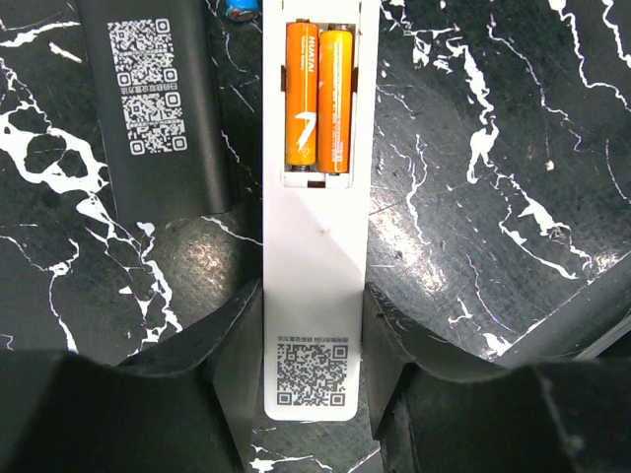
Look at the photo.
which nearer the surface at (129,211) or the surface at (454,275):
the surface at (129,211)
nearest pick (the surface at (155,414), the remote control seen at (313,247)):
the surface at (155,414)
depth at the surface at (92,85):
5.3 inches
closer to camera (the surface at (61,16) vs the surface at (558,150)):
the surface at (61,16)
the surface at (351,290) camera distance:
5.2 inches
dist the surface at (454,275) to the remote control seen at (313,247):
2.6 inches
